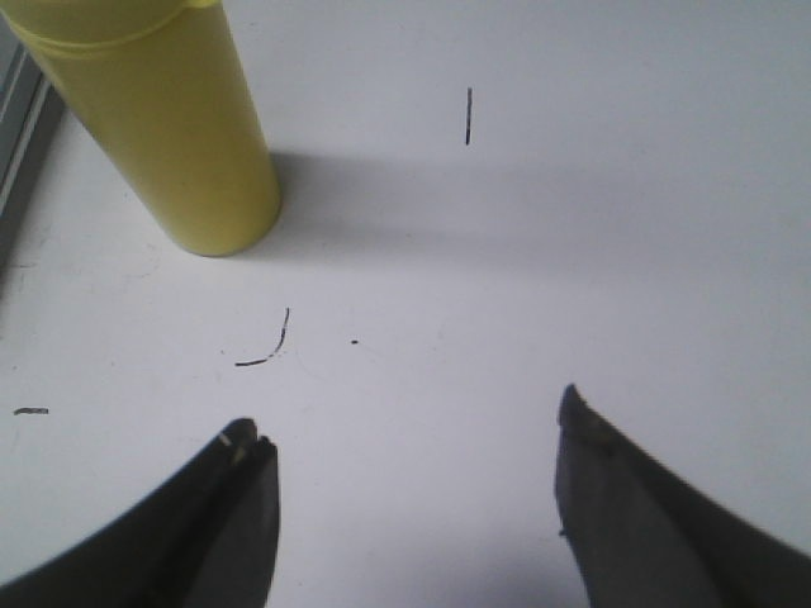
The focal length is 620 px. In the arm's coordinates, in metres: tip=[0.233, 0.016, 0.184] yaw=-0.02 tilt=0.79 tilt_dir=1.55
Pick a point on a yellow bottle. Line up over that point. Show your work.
Yellow bottle: pixel (147, 70)
Where the gripper would land: (417, 526)
Gap right in the picture ≈ -0.081 m
Gap up in the picture ≈ 0.125 m
Picture right, in the arm's axes = (cos(yaw), sin(yaw)) = (cos(-0.02), sin(-0.02)) = (1.000, -0.020)
Picture up, in the arm's axes = (-sin(yaw), cos(yaw)) = (0.020, 1.000)
Move = gap right · picture right + gap up · picture up = -0.081 · (1.000, -0.020) + 0.125 · (0.020, 1.000) = (-0.079, 0.127) m
New position = tip + move = (0.233, 0.016) + (-0.079, 0.127) = (0.154, 0.143) m
Distance to move = √((-0.079)² + 0.127²) = 0.150 m
Lined up before the move (within 0.02 m)? 0.150 ≥ 0.02, so no
